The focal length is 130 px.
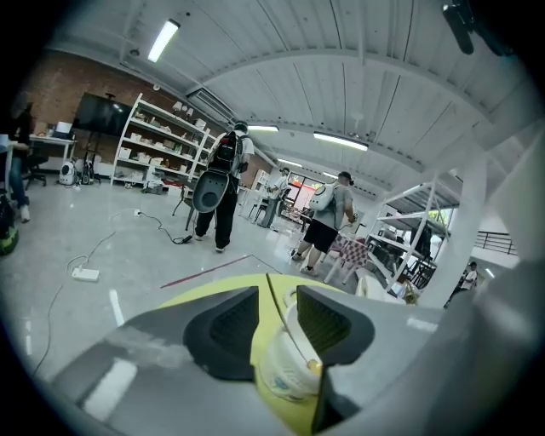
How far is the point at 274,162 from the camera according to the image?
4.99 m

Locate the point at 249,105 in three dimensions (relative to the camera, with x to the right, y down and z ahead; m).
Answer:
(-0.619, -2.818, 2.477)

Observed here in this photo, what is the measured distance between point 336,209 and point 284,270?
1.06 meters

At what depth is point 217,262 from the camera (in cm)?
127.3

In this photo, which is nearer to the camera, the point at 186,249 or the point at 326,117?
the point at 186,249

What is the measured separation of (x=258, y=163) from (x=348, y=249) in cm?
441.3

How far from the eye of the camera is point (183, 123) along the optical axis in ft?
7.20

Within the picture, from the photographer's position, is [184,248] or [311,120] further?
[311,120]

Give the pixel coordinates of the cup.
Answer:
(281, 379)

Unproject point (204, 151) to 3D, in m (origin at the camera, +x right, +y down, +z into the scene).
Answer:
(-1.991, -1.966, 3.105)

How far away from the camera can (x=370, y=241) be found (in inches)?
96.81

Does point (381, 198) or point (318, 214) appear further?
point (381, 198)

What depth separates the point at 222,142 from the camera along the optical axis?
1.12m

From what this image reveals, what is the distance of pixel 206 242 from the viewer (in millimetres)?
1527

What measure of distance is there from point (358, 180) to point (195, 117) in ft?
17.82

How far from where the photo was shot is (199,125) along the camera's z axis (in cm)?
258.1

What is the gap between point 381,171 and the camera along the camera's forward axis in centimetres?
278.1

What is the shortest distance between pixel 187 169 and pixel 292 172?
3.53m
